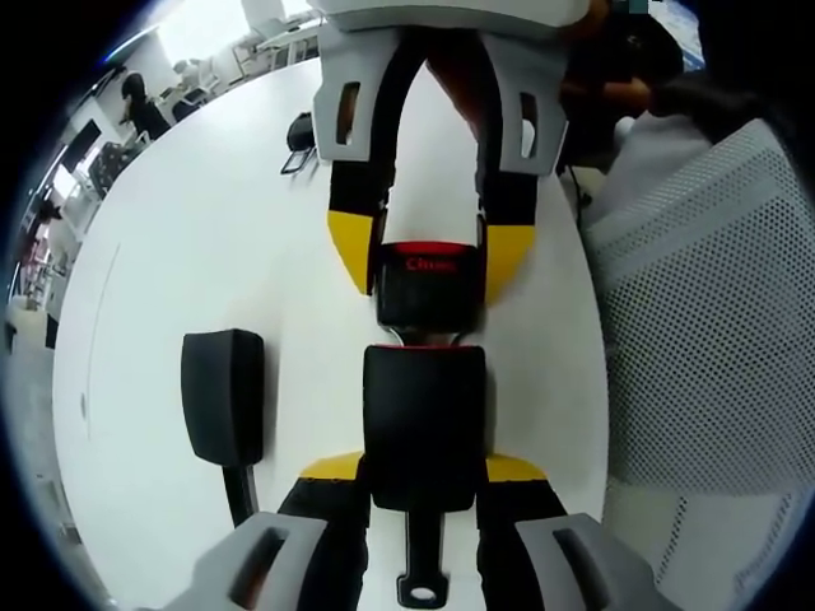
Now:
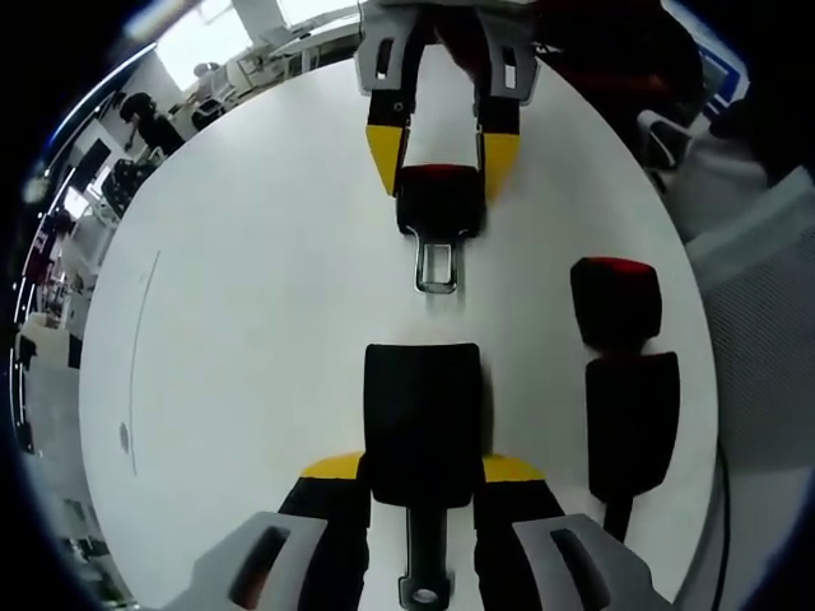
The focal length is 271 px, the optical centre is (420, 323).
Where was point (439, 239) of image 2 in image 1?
moved
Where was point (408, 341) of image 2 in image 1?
[237, 327]
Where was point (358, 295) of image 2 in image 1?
[216, 288]
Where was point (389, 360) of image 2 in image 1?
moved
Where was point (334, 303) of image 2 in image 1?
[202, 294]
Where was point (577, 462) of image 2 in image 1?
hidden
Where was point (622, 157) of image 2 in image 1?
hidden
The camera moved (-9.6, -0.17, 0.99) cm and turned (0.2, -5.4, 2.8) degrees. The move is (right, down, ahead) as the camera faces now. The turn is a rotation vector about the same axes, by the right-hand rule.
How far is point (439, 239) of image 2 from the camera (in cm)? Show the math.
In image 1: it moved, so can't triangulate
Depth by eye ≈ 14.9 cm
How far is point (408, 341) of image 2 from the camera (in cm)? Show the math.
In image 1: (237, 327)
Lens distortion: too large to triangulate
Depth by eye ≈ 14.5 cm
